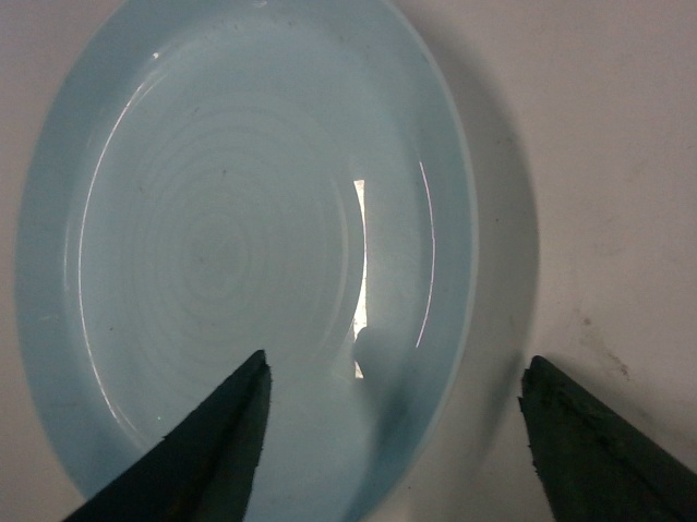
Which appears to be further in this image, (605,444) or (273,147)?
(273,147)

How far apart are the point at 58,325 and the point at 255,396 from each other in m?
0.133

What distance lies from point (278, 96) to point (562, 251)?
9.5 centimetres

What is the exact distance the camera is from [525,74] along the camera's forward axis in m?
0.107

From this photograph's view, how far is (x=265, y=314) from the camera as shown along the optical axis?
137 mm

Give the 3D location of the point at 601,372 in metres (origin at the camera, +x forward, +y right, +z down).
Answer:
(0.097, 0.057, 0.025)

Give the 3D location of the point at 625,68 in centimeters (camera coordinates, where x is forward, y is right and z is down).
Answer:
(9.8, 6.3, -4.4)

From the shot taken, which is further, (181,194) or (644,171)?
(181,194)

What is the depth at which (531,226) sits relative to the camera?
0.105 metres

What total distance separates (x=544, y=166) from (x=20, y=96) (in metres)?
0.239

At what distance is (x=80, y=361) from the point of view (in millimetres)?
174

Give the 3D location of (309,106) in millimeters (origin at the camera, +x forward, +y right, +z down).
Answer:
(132, -12, -47)

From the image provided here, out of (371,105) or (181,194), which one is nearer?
(371,105)

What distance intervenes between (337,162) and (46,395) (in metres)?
0.144

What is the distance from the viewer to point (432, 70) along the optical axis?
0.107m

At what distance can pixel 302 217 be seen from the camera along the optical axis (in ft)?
0.433

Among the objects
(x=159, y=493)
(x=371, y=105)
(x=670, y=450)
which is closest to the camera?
(x=159, y=493)

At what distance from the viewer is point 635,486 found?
2.53 inches

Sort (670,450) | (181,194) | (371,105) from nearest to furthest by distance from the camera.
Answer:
(670,450) < (371,105) < (181,194)

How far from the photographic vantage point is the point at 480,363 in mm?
108

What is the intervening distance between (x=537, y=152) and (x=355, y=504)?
9.9 cm

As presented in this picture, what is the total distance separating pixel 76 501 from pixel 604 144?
23.1cm

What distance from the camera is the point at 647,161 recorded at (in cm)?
9.5
